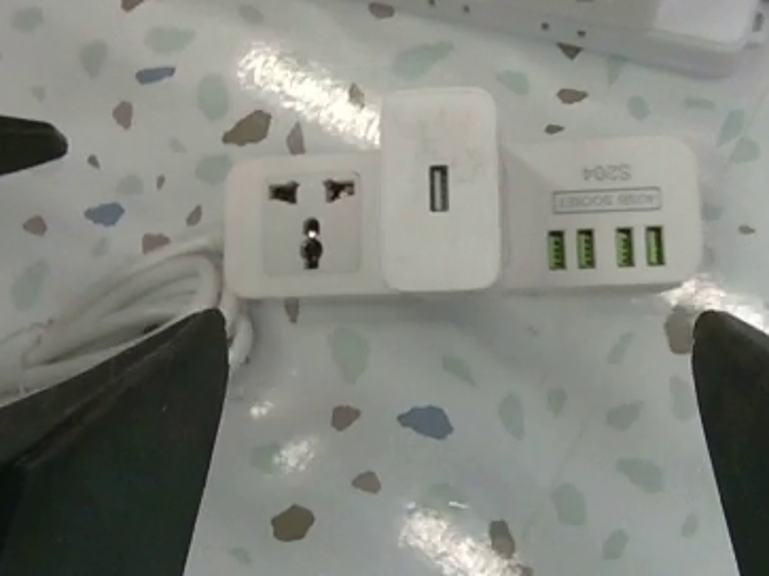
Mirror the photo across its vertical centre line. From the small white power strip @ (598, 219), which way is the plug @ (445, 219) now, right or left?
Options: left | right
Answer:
right
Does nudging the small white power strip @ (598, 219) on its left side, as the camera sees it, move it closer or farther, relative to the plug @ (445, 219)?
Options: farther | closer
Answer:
farther
